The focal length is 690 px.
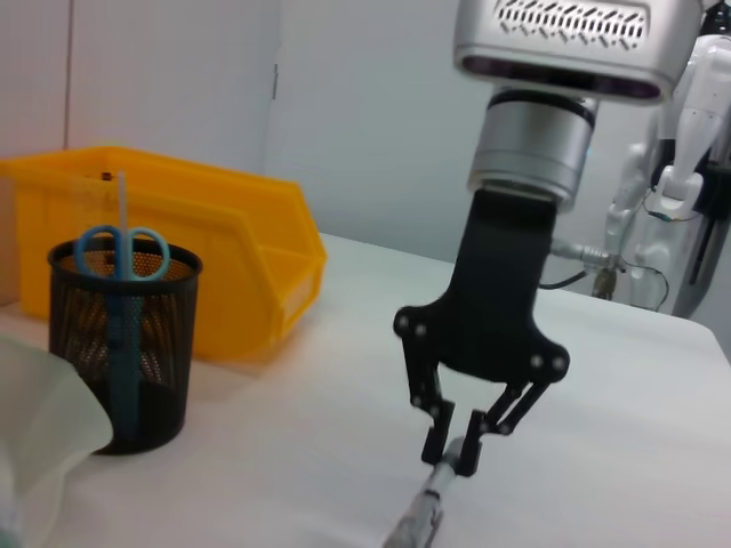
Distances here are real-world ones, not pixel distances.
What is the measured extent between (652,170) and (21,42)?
185.9 centimetres

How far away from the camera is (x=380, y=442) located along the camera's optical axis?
449mm

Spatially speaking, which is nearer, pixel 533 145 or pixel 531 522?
pixel 533 145

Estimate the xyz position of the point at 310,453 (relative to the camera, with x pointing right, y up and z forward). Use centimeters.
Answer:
(-2.9, -10.7, 42.2)

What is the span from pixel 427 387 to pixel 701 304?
186.5 cm

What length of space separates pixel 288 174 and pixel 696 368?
0.574m

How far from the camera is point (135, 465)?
0.384m

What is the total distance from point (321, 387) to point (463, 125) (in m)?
0.545

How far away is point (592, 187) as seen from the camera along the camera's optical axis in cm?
242.8

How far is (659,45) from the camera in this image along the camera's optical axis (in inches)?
9.58

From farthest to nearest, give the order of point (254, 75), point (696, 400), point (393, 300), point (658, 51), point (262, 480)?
1. point (254, 75)
2. point (393, 300)
3. point (696, 400)
4. point (262, 480)
5. point (658, 51)

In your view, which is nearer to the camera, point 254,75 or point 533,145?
point 533,145

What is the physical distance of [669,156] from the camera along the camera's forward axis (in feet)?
6.186

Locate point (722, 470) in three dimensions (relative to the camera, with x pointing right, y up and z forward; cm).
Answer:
(25.3, -13.5, 48.7)

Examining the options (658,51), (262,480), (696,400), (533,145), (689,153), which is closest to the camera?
(658,51)

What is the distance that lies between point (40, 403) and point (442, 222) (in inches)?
27.55

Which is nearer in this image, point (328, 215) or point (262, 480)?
point (262, 480)

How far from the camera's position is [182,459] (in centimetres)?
39.6

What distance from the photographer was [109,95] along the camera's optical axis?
24.29 inches

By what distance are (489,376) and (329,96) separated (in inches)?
27.73

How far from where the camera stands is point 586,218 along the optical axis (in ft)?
8.084

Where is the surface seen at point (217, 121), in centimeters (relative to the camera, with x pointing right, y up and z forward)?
(-16.5, 18.3, 82.1)

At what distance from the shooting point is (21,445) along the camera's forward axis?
34.7cm
